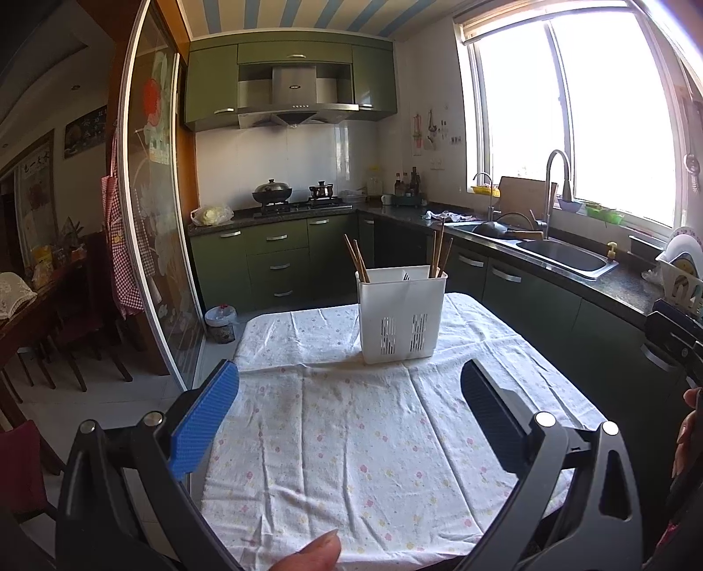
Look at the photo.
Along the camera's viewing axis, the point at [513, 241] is 94.0 centimetres out.
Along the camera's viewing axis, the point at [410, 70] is 169.1 centimetres out.
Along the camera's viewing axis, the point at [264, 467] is 27.2 centimetres out.
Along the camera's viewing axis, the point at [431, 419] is 33.7 centimetres out.
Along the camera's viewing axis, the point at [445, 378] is 41.3 centimetres out.
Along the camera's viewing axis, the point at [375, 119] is 221.7 centimetres out.
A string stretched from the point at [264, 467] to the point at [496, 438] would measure 30.7 centimetres.
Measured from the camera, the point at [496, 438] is 7.2 centimetres away.
